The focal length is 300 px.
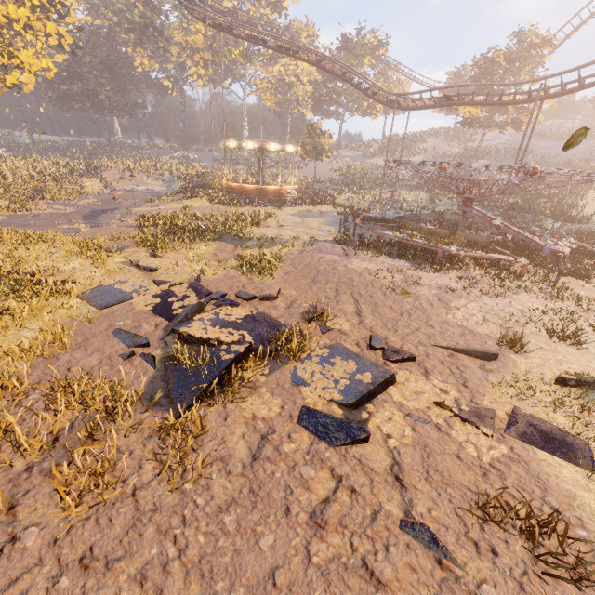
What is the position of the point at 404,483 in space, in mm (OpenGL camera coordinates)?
(1489, -2585, -4125)

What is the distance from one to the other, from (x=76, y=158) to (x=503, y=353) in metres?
70.6

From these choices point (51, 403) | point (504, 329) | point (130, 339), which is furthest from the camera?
point (504, 329)

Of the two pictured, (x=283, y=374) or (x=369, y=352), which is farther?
(x=369, y=352)

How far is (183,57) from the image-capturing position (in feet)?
170

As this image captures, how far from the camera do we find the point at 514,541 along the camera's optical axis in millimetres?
3562

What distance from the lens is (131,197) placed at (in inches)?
1133

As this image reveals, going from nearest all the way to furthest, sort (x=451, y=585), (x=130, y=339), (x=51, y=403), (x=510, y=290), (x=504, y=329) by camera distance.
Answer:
(x=451, y=585) < (x=51, y=403) < (x=130, y=339) < (x=504, y=329) < (x=510, y=290)

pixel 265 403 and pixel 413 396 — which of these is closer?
pixel 265 403

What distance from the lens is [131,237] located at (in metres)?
13.8

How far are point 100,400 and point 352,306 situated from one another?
663 centimetres

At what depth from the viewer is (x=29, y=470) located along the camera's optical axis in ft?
12.9

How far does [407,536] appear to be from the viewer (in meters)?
3.53

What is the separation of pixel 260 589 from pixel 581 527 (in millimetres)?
4029

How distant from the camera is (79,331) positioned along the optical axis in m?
6.98

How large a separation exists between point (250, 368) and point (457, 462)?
3.89m

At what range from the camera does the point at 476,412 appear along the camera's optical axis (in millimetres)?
5344

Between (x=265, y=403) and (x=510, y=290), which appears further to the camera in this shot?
(x=510, y=290)

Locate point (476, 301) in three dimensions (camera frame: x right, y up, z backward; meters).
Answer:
(5.66, -0.13, -9.41)

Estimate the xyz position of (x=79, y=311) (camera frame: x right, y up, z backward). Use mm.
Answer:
(-5714, -378, -7797)

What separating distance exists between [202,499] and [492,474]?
13.4ft

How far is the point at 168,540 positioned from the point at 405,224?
55.4 ft

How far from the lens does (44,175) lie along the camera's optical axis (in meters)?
29.0
